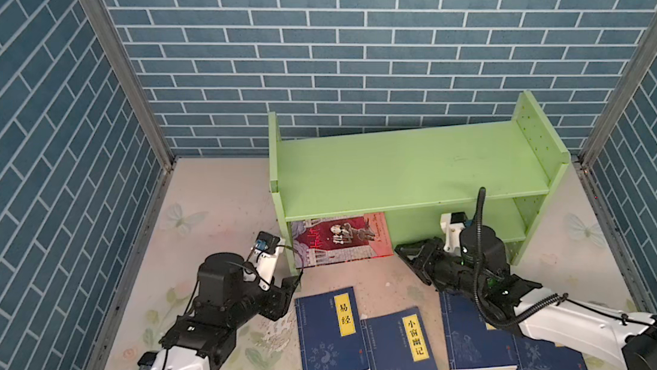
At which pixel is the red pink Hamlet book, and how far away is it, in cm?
(327, 240), 90.8 cm
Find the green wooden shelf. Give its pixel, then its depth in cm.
(410, 175), 83.7 cm
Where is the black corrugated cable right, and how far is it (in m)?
(511, 319), 0.658 m
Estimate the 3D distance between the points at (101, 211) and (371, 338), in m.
0.652
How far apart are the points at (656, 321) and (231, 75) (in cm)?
98.0
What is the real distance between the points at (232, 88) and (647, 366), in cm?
101.3
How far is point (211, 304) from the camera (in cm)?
63.9
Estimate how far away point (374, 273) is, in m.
1.021
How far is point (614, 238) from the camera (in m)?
1.143
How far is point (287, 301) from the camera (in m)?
0.770
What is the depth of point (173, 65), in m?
1.062
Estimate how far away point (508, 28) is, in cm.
99.2
